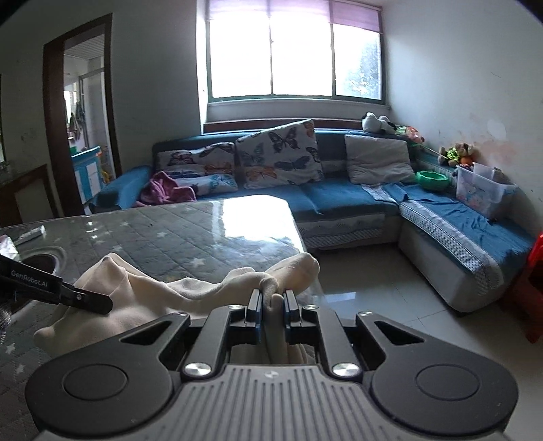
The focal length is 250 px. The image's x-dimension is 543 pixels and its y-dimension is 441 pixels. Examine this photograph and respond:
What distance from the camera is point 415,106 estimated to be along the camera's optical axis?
6.822 ft

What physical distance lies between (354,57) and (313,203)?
7.361 feet

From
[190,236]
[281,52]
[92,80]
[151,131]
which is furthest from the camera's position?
[92,80]

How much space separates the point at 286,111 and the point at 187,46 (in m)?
1.286

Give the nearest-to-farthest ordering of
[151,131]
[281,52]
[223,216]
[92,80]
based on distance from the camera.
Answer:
[223,216], [151,131], [281,52], [92,80]

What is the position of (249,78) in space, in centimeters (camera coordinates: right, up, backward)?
(-25.5, 174.6, -240.3)

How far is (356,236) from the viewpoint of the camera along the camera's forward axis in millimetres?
1561

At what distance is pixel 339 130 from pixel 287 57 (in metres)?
1.156

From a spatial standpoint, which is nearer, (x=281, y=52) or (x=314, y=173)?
(x=314, y=173)

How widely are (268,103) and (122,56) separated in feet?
5.257

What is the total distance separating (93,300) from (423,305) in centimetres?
142.2

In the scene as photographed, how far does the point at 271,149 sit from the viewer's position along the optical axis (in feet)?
6.010

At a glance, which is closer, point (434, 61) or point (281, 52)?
point (434, 61)

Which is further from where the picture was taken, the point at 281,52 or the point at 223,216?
the point at 281,52

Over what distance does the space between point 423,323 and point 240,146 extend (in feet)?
5.545

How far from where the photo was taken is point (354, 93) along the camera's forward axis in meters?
2.588

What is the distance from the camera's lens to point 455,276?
1029 millimetres

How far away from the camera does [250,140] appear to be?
71.40 inches

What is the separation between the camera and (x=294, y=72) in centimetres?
241.4

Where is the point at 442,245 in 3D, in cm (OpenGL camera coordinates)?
(90.5, -5.4, -112.0)

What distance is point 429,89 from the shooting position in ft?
5.882

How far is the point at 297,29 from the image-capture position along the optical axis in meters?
2.142

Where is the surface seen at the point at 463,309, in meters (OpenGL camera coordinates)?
(1.008, -0.387, -1.001)
